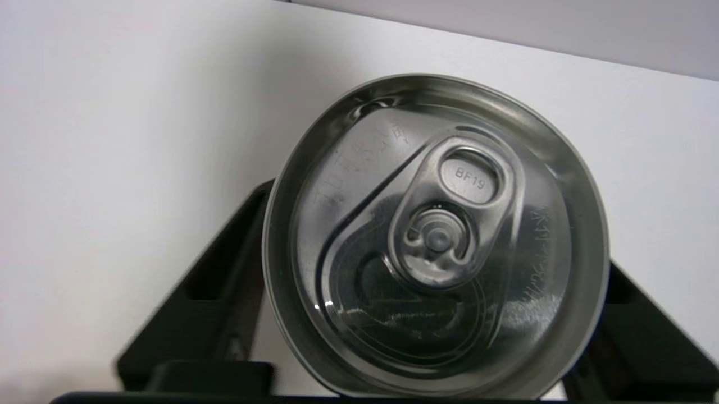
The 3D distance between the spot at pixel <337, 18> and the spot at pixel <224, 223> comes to 0.129 meters.
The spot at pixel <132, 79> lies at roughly 0.196 meters from the camera.
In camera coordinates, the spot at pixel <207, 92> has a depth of 0.197 meters.
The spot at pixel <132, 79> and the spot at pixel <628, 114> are 0.276 meters apart.
